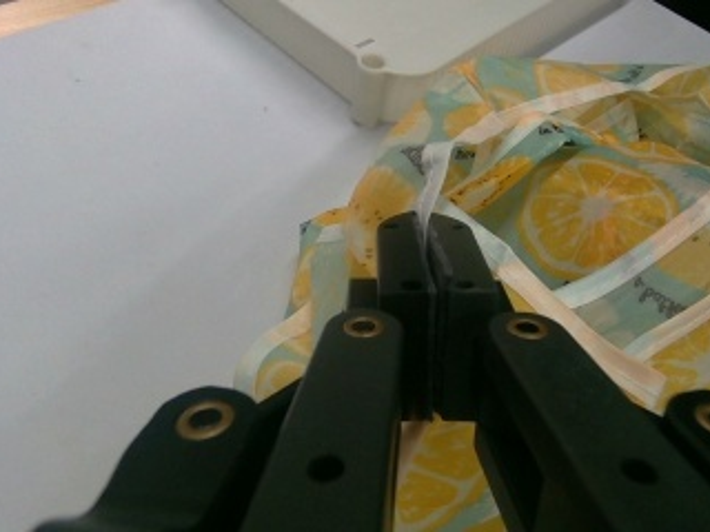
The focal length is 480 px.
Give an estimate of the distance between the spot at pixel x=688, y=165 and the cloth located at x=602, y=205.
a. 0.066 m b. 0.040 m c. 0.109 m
b. 0.040 m
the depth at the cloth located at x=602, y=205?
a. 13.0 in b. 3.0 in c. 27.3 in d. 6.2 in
d. 6.2 in
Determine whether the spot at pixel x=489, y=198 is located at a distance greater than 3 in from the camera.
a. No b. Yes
b. Yes
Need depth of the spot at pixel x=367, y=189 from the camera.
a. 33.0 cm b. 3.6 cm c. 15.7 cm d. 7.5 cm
c. 15.7 cm
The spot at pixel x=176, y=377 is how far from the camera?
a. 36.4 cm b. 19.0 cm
b. 19.0 cm
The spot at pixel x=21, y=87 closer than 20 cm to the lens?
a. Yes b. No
b. No
